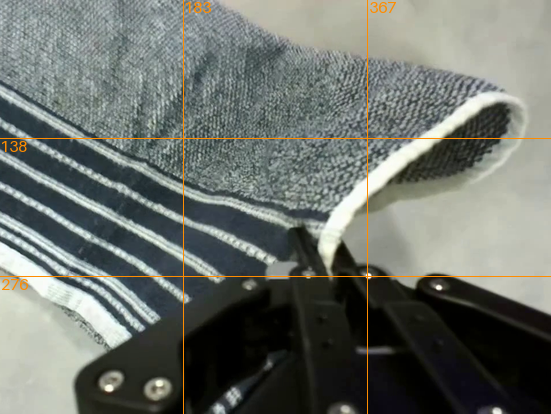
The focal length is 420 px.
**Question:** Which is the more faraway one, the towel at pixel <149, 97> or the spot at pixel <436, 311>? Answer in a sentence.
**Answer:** From the camera's viewpoint, the farther of the towel at pixel <149, 97> and the spot at pixel <436, 311> is the towel at pixel <149, 97>.

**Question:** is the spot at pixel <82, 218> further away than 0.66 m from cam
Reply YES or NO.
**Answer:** NO.

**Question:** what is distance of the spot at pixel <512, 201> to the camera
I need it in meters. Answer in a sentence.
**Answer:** Relative to the camera, the spot at pixel <512, 201> sits at a depth of 0.348 m.

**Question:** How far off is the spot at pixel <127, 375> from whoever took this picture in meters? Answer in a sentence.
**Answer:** The scene depth at the spot at pixel <127, 375> is 0.083 m.

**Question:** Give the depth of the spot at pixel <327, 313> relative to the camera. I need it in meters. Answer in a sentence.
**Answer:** From the viewpoint of this photo, the spot at pixel <327, 313> is 0.101 m away.

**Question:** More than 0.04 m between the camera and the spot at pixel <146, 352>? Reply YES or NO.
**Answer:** YES.

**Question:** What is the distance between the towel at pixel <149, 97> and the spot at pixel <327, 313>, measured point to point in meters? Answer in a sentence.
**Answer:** distance from the towel at pixel <149, 97> to the spot at pixel <327, 313> is roughly 0.224 m

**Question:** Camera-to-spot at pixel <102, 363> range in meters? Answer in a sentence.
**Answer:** In camera coordinates, the spot at pixel <102, 363> has a depth of 0.086 m.

